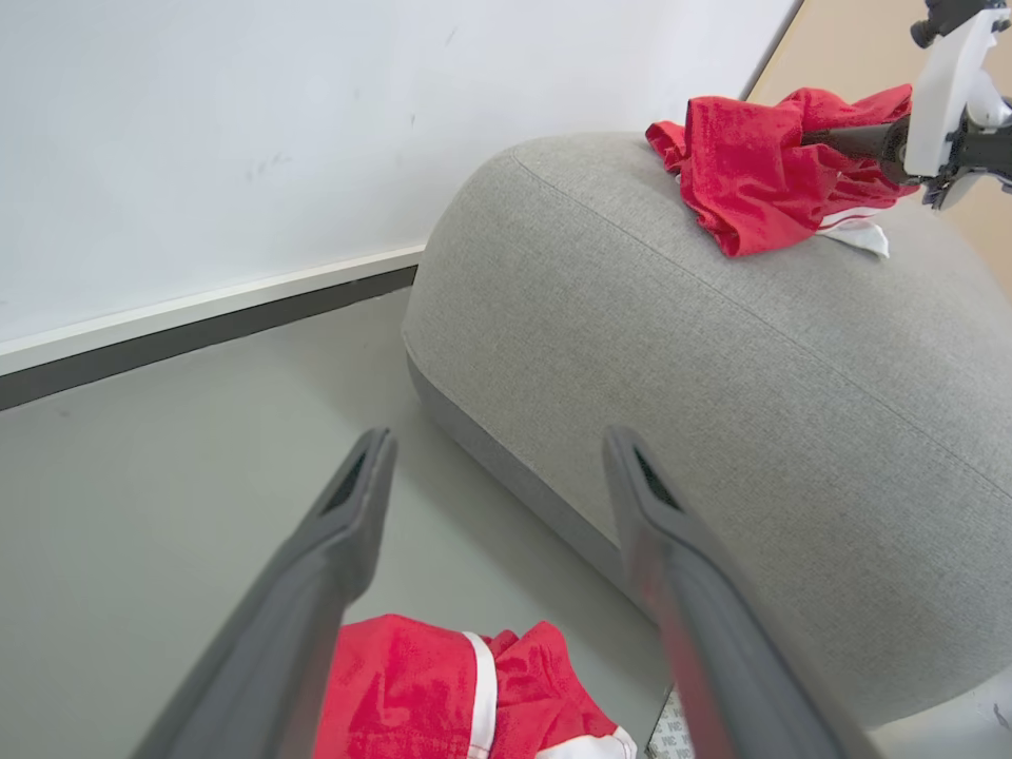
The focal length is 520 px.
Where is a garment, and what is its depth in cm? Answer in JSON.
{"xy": [764, 182], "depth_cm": 38.1}
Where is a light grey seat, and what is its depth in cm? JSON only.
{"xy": [820, 375], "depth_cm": 33.5}
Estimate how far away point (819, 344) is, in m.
0.341
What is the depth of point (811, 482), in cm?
33.6
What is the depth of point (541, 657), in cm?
29.3
